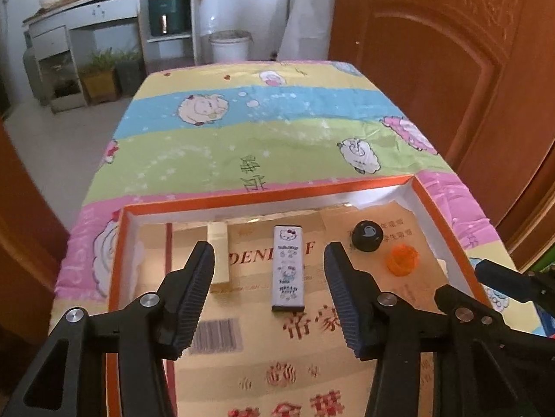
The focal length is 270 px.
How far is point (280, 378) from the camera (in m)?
0.147
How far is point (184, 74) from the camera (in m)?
0.531
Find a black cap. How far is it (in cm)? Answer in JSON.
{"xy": [367, 235], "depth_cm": 23.0}
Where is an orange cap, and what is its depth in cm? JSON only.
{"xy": [402, 261], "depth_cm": 21.0}
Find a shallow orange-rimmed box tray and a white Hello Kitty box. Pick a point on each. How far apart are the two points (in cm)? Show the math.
Shallow orange-rimmed box tray: at (267, 200), depth ≈ 24.4 cm
White Hello Kitty box: at (288, 266), depth ≈ 20.5 cm
Difference in the image plane ≈ 5.4 cm
Depth difference = 24.4 - 20.5 = 3.9 cm
Straight-line distance = √(difference in the image plane² + depth difference²) = √(5.4² + 3.9²) = 6.7 cm
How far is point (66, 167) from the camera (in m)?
1.078
